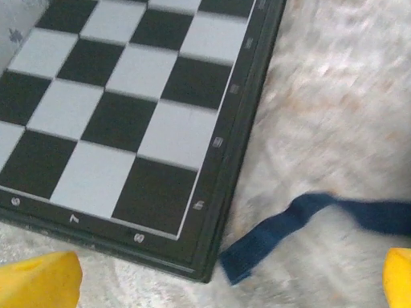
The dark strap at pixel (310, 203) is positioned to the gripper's right.
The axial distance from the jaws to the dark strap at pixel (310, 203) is 10.2 cm.
